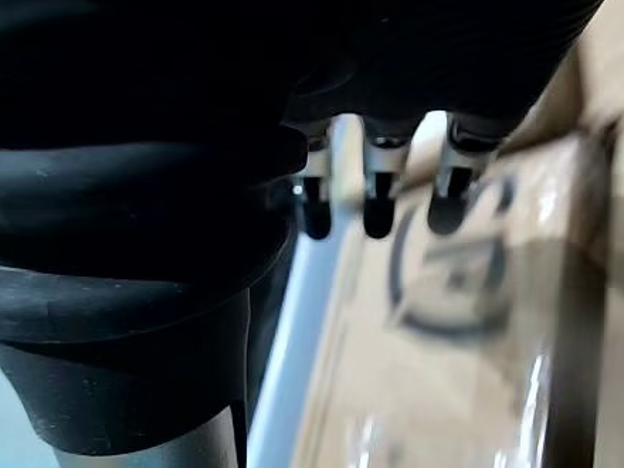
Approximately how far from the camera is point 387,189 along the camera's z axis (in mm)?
157

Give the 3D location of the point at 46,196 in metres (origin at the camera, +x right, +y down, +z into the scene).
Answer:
(-0.027, -0.004, 0.045)

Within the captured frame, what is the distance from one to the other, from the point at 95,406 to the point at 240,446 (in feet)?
0.11

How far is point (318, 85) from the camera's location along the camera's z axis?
6.8 cm

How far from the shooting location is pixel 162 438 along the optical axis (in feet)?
0.22

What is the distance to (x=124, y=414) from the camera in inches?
2.43

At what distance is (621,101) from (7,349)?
20.2cm

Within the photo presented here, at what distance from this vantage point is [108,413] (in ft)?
0.20

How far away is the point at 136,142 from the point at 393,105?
0.06 meters

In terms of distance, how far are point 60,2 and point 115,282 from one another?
0.03m

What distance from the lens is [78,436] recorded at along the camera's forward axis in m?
0.06

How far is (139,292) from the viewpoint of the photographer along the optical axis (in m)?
0.05

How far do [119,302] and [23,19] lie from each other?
0.03 meters

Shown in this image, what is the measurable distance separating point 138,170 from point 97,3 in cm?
1.5

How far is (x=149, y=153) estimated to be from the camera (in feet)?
0.16

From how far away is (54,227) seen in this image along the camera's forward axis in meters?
0.05

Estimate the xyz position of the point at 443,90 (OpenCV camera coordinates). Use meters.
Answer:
(0.025, -0.027, 0.084)

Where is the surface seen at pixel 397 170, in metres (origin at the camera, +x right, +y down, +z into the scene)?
(0.030, -0.021, 0.149)
